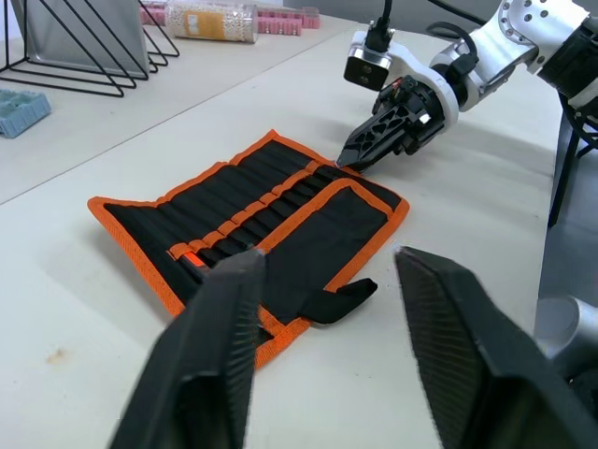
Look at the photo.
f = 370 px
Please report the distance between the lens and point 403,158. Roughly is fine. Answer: Somewhere near 15 in.
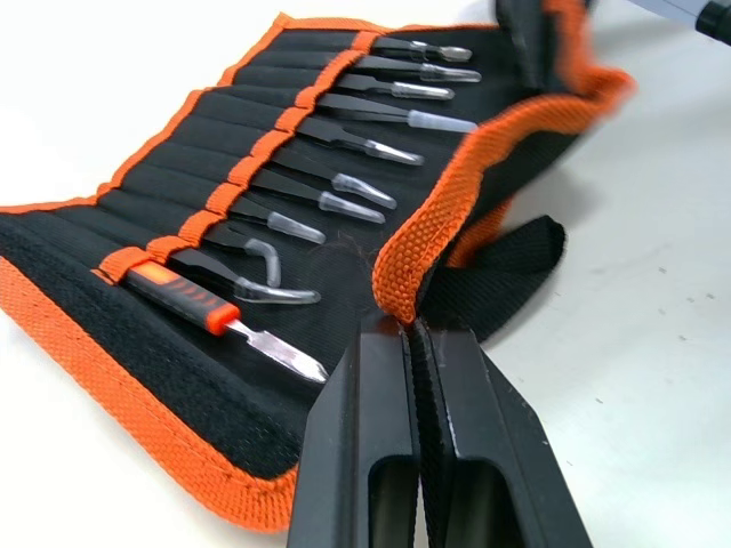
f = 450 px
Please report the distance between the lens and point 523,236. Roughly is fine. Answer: Somewhere near 5 in.
